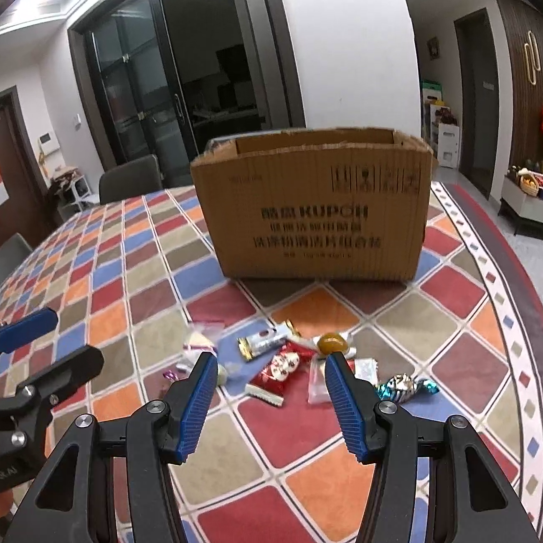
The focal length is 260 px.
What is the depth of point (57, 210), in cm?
159.6
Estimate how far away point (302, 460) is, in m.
0.157
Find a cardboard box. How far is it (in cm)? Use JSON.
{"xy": [317, 204], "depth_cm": 22.5}
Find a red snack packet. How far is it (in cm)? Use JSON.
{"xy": [268, 385], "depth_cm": 19.7}
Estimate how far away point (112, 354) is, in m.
0.260
